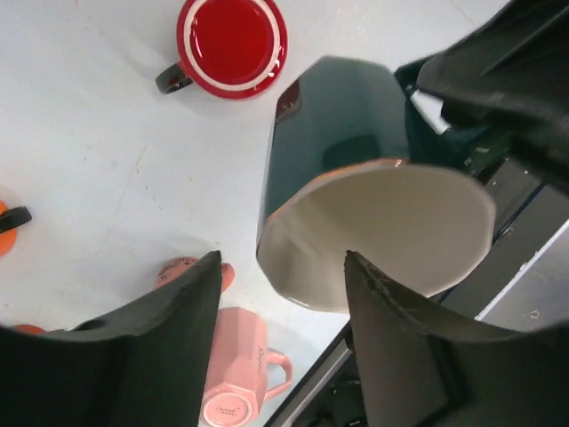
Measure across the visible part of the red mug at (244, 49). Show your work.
True span ≈ 8.0 cm
Edge pixels: (178, 49), (286, 49)
Apparent span = 286 - 178 = 108 px
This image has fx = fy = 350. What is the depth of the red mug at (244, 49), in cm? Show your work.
Depth = focal length × true span / apparent span = 350 × 8.0 / 108 = 25.9 cm
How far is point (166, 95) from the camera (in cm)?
33.8
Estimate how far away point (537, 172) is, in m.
0.109
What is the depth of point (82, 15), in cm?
31.0
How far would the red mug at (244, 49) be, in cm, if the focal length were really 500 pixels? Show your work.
Depth = focal length × true span / apparent span = 500 × 8.0 / 108 = 37.0 cm
